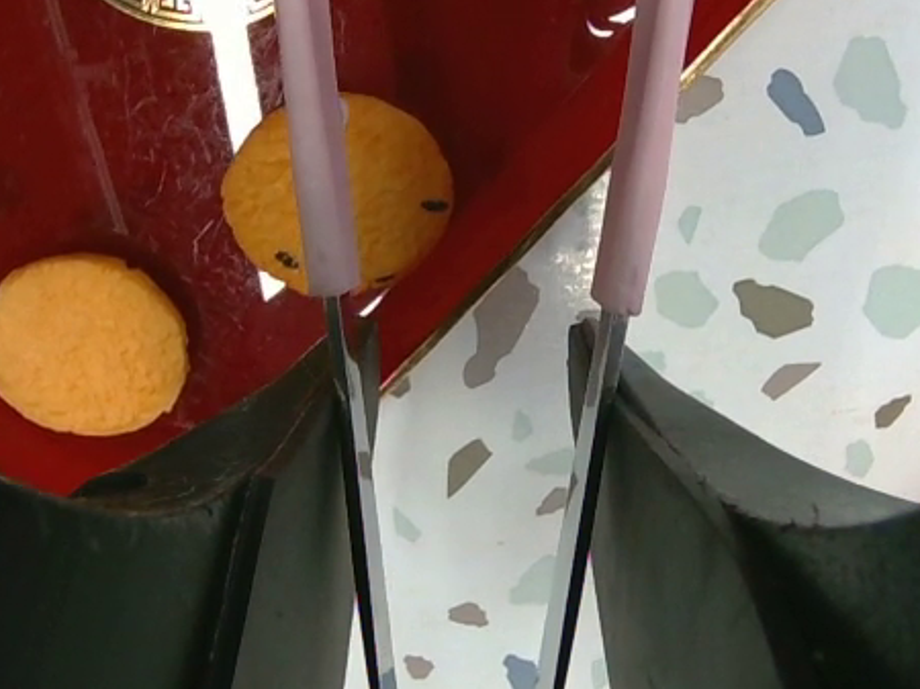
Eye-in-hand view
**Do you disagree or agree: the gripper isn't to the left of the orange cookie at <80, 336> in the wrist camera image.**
agree

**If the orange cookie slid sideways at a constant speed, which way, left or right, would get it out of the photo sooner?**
left

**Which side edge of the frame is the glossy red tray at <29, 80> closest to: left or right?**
left

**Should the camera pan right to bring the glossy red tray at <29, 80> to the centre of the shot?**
no

